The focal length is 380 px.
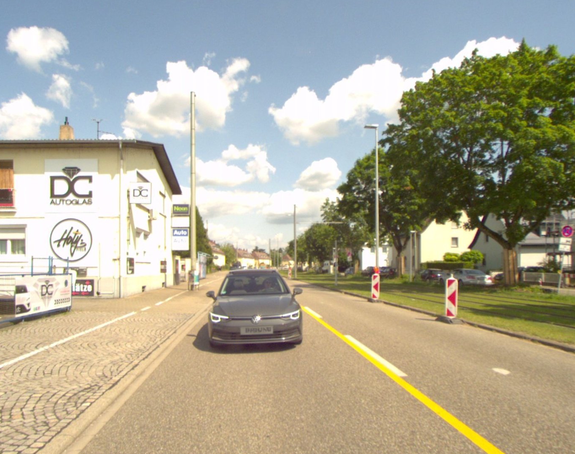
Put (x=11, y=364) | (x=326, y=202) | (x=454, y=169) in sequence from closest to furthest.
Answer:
(x=11, y=364), (x=454, y=169), (x=326, y=202)

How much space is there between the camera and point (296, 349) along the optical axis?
7201mm

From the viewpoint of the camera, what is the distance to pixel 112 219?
17.3 meters

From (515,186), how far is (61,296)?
71.6ft

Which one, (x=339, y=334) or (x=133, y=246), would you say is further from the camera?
(x=133, y=246)

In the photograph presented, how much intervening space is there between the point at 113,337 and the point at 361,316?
7.56m

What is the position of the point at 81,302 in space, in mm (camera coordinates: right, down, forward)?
(-9271, 3362, 16028)

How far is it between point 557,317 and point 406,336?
7321mm

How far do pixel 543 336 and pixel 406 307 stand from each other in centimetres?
578

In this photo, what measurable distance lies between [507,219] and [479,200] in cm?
199

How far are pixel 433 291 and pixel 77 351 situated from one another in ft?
72.5

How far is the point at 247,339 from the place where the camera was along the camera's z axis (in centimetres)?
647

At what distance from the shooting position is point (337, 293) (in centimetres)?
2381

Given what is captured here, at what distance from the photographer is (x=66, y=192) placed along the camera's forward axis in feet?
56.2

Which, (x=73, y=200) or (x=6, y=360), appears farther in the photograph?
(x=73, y=200)

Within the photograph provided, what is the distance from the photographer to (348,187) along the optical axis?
41830mm

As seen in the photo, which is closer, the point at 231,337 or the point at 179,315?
the point at 231,337

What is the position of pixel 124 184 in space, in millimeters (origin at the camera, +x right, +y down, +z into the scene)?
(-7667, -1953, 17493)

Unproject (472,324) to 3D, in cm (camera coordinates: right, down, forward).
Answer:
(492, 268, 1071)

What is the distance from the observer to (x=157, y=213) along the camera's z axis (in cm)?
2158

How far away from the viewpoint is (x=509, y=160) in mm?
24284

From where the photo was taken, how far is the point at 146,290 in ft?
66.7

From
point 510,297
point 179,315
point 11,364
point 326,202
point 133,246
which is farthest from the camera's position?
point 326,202
